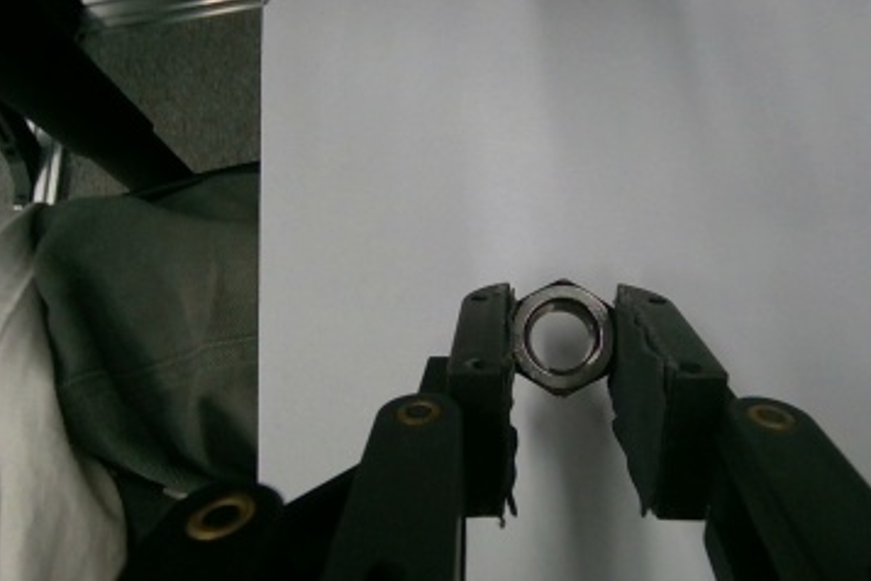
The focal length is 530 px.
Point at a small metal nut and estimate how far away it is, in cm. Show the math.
Location: (562, 296)
Opposite edges: (539, 290), (586, 384)
Size in pixels = √((586 - 539)² + (384 - 290)²) = 105 px
True size ≈ 1.9 cm
Depth = focal length · true size / size in pixels = 530 · 1.9 / 105 = 9.6 cm
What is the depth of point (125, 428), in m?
0.219
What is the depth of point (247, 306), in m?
0.230
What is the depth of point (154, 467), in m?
0.222
